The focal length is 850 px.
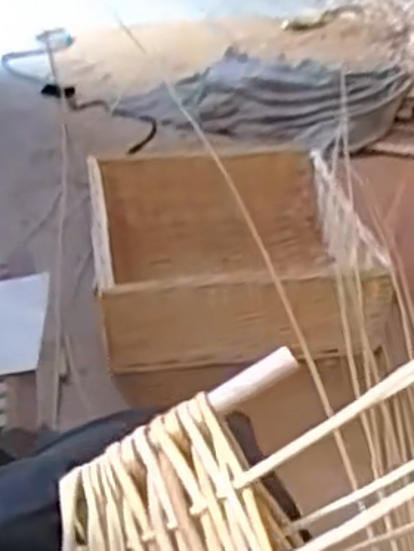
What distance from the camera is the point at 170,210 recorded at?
5.043 feet

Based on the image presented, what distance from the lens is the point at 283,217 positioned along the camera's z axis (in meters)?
1.591

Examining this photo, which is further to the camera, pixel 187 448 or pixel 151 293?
pixel 151 293

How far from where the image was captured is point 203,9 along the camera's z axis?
2664 mm

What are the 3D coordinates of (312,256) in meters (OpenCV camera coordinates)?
(0.188, -0.034, 1.499)

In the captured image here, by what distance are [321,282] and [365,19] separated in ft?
4.551

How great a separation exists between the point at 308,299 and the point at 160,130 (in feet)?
2.559

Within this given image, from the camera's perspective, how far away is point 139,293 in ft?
3.844

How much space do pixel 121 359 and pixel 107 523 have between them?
0.805 metres

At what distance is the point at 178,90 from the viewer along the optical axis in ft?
6.369

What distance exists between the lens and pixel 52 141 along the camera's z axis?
170.6 cm

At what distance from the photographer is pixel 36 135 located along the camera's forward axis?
5.719 feet

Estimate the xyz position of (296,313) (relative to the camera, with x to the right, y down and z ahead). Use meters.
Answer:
(0.133, 0.057, 1.249)

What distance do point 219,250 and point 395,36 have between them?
45.87 inches

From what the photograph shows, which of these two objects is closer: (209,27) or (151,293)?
(151,293)

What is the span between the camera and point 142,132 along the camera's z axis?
188.3cm

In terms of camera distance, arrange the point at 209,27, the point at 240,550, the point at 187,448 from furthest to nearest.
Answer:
the point at 209,27
the point at 187,448
the point at 240,550

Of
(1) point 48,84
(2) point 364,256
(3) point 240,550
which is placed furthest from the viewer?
(1) point 48,84

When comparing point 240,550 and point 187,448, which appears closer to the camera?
point 240,550

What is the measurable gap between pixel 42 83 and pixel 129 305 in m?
0.969

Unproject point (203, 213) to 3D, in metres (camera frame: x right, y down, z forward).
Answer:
(-0.007, -0.118, 1.605)

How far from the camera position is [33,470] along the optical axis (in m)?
0.491

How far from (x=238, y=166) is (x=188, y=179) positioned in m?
0.100
